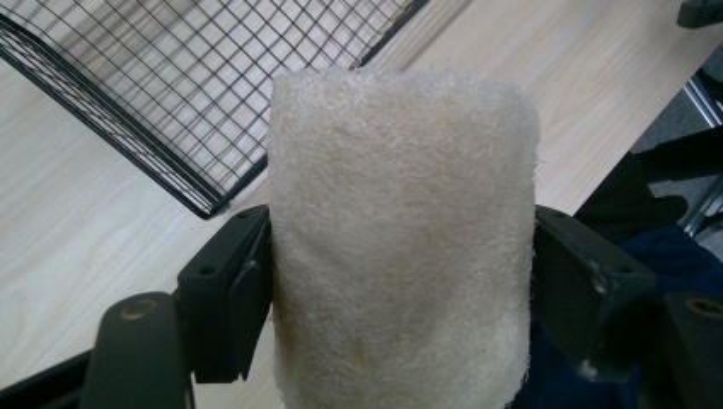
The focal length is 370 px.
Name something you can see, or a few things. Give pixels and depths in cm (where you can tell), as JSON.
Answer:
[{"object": "loofah sponge", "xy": [401, 239], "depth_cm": 7.0}, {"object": "basket mesh", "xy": [173, 94]}]

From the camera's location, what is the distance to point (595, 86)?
318mm

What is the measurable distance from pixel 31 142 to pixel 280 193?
0.232 metres

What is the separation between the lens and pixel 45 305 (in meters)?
0.225

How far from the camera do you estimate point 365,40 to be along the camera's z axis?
0.876 ft

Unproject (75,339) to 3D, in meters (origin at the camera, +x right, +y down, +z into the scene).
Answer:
(-0.180, 0.085, 0.231)

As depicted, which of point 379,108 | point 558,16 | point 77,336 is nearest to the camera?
point 379,108

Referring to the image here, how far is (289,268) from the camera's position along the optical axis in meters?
0.079

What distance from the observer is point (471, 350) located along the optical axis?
76 mm

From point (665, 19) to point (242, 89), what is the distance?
377 millimetres

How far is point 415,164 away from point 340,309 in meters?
0.032

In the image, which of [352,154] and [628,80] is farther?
[628,80]

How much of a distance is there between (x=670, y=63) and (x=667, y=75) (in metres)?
0.012

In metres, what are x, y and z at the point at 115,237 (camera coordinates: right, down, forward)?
(-0.157, 0.021, 0.233)

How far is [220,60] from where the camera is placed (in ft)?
0.801

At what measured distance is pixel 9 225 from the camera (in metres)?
0.219

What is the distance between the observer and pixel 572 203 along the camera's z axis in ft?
1.038

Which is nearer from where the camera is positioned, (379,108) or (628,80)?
(379,108)
